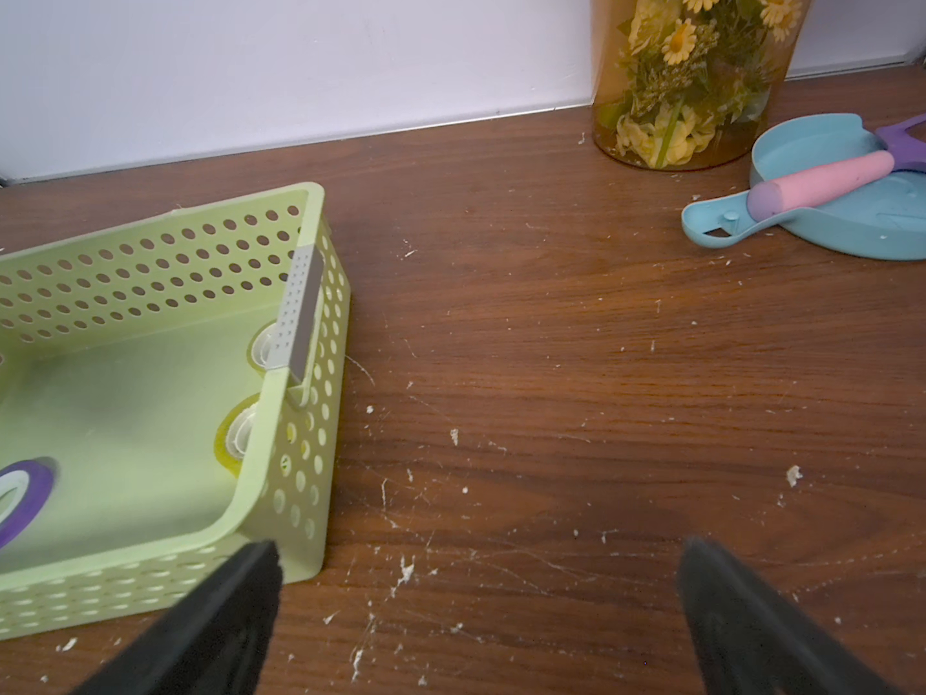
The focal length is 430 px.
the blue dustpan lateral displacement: 0.290 m right
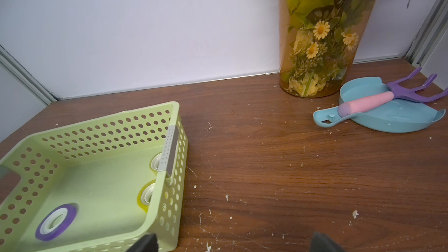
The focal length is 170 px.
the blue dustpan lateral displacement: 0.296 m right
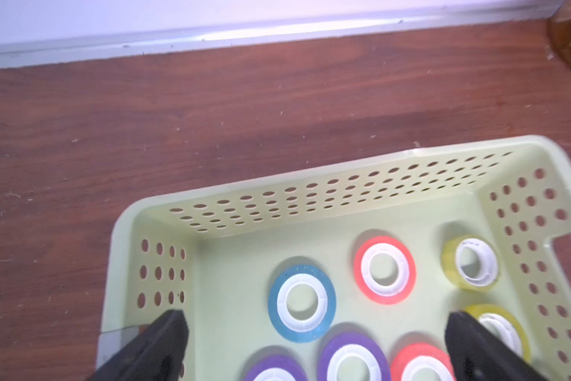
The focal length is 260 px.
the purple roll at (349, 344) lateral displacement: 0.024 m right
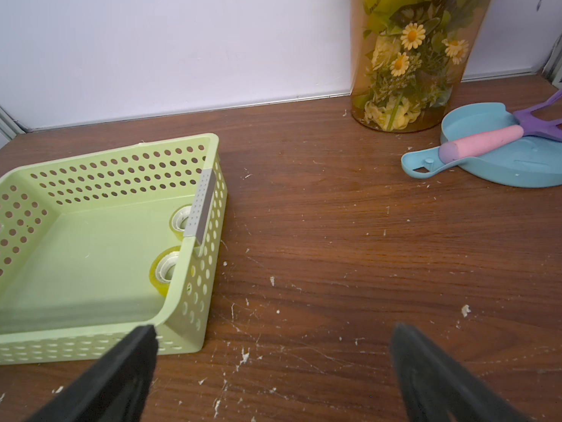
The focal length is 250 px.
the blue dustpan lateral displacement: 0.305 m right
